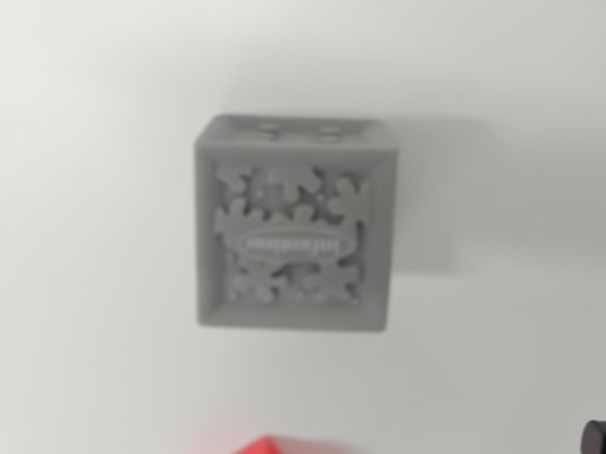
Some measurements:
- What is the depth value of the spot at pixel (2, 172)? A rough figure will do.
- 25 centimeters
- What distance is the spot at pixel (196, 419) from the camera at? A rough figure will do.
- 28 centimeters
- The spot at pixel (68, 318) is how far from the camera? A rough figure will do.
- 27 centimeters
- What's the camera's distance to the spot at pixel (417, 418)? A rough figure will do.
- 28 centimeters
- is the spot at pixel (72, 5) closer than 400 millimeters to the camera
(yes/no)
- yes
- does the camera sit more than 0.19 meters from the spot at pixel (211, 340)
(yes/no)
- yes
